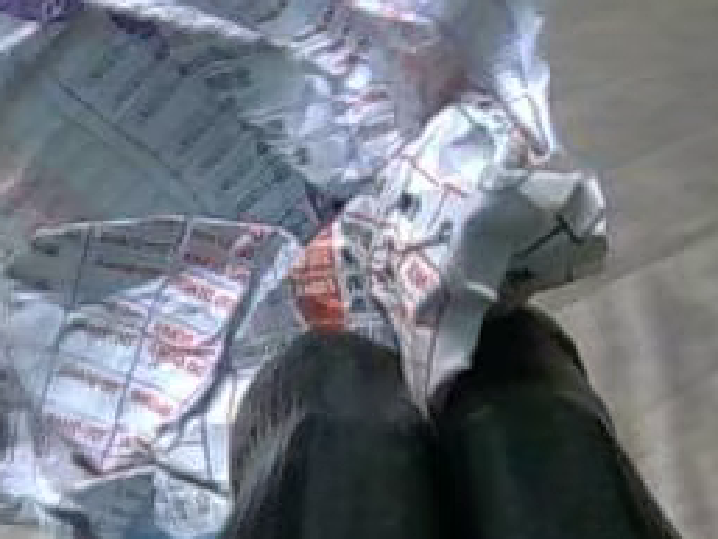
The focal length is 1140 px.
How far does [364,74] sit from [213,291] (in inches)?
1.11

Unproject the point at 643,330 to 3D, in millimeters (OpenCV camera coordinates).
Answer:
(170, 37, 691)

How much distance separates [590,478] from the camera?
0.069 m

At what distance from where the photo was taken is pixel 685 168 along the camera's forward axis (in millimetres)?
844

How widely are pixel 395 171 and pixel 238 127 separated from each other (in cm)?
2.1

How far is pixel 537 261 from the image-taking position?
0.095 meters

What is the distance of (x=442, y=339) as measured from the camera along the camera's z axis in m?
0.087

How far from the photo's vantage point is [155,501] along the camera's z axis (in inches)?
4.69

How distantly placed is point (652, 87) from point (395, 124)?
2.839 ft

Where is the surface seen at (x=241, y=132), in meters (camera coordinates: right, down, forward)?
(-0.012, -0.014, 0.120)

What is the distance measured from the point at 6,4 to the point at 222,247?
0.033m

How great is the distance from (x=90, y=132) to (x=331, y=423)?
0.193 ft

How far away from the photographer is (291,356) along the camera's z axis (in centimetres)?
9.5

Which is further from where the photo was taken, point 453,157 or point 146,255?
point 146,255

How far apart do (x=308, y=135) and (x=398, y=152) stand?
0.012 metres

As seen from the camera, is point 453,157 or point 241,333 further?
point 241,333

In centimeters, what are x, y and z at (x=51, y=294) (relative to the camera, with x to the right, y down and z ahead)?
(-3.3, 0.3, 12.2)

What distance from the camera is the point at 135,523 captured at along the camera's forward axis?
0.119 metres

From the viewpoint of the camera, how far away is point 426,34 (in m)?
0.113

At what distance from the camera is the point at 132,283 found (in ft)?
0.402
